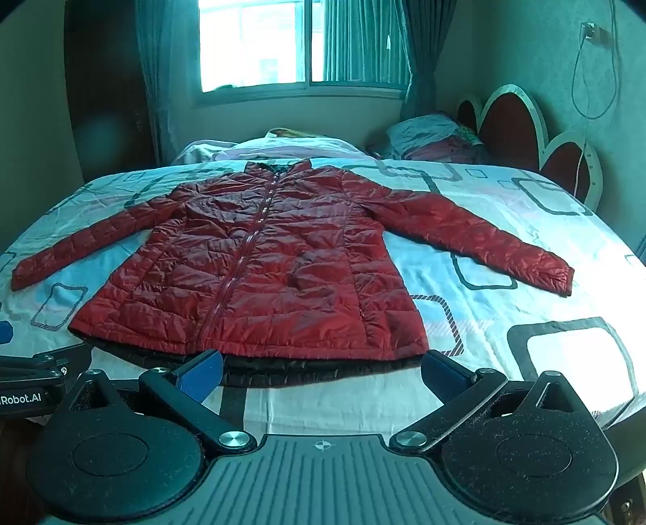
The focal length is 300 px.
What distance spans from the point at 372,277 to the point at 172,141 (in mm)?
2153

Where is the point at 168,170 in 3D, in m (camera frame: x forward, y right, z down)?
(0.872, -0.520, -0.368)

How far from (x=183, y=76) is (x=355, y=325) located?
91.48 inches

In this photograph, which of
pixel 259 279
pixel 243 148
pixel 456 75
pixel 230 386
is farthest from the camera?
pixel 456 75

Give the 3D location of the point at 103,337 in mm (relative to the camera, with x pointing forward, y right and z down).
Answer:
(312, -284, 74)

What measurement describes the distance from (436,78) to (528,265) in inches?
77.72

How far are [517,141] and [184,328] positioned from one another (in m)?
1.735

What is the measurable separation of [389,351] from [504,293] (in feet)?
0.758

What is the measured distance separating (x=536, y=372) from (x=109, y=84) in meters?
2.815

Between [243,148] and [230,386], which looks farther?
[243,148]

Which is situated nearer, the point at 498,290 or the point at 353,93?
the point at 498,290

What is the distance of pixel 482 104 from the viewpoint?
5.129 ft

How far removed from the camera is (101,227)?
0.550 meters

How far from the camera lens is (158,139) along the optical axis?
183.3 cm

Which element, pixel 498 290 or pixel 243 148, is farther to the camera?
pixel 243 148

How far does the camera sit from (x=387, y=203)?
578 millimetres

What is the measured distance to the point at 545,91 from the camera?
0.999 meters

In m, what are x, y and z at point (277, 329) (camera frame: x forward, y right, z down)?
(0.320, -0.050, 0.053)

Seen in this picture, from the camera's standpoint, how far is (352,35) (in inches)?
65.54

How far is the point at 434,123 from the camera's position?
1.629 meters

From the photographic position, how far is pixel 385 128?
201.6cm

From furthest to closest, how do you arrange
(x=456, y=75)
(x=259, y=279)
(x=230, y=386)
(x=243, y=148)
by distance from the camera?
(x=456, y=75)
(x=243, y=148)
(x=259, y=279)
(x=230, y=386)

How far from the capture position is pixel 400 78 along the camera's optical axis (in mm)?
1858
